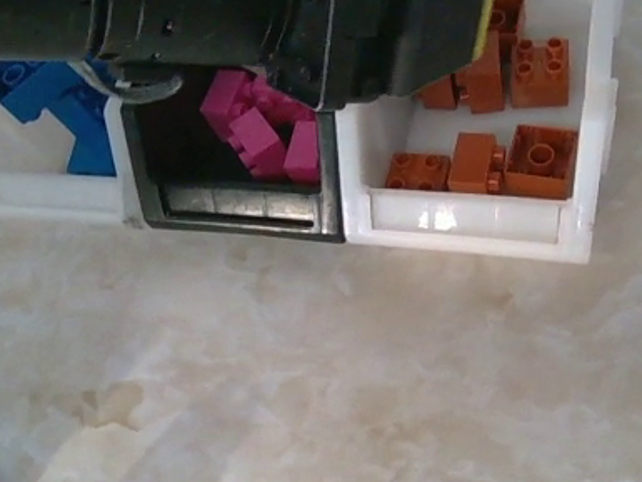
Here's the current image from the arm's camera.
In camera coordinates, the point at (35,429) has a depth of 377 mm.
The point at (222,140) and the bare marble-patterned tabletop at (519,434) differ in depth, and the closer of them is the bare marble-patterned tabletop at (519,434).
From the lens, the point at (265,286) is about 375 mm away.
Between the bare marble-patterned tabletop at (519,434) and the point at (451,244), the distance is 96 mm.
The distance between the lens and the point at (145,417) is 358 mm.
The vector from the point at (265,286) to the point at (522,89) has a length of 179 mm.
